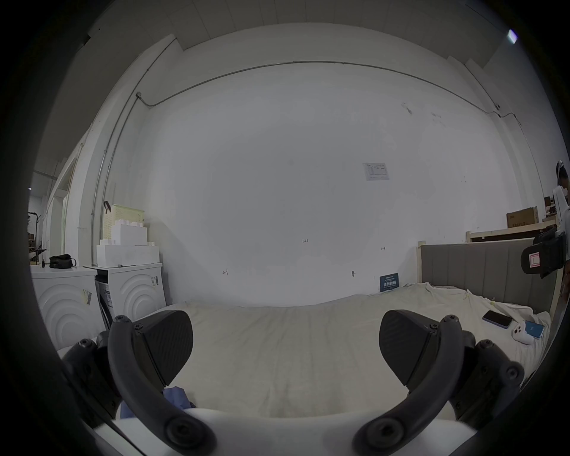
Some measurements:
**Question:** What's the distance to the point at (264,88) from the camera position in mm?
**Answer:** 1422

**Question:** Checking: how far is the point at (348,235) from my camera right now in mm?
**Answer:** 1200

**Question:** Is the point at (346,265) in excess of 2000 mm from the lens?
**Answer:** Nope

